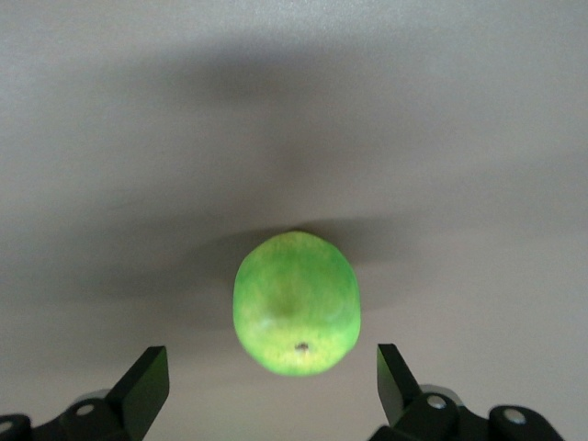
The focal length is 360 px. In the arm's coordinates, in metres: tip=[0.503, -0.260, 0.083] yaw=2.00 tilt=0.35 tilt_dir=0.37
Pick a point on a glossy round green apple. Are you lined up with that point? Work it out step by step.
Glossy round green apple: pixel (296, 304)
Where the gripper would land: (276, 309)
Gap right in the picture ≈ 0.010 m
Gap up in the picture ≈ 0.002 m
Picture right, in the arm's axes = (cos(yaw), sin(yaw)) = (cos(2.00), sin(2.00)) = (-0.416, 0.909)
Picture up, in the arm's axes = (-sin(yaw), cos(yaw)) = (-0.909, -0.416)
Move = gap right × picture right + gap up × picture up = 0.010 × (-0.416, 0.909) + 0.002 × (-0.909, -0.416) = (-0.006, 0.008) m
Target = tip + move = (0.503, -0.260) + (-0.006, 0.008) = (0.497, -0.252) m
Length of the move = √((-0.006)² + 0.008²) = 0.010 m
Lined up (within 0.02 m)? 0.010 < 0.02, so yes
